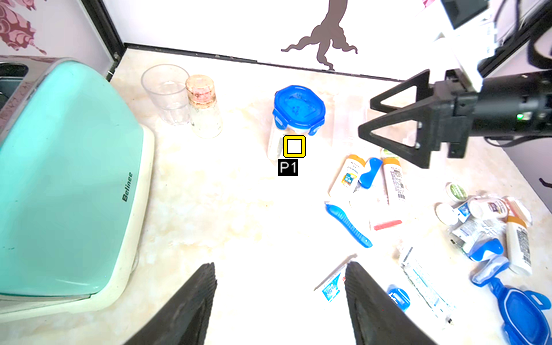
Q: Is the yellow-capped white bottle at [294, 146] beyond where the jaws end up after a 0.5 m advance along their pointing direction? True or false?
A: false
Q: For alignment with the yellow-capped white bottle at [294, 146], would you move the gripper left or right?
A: right
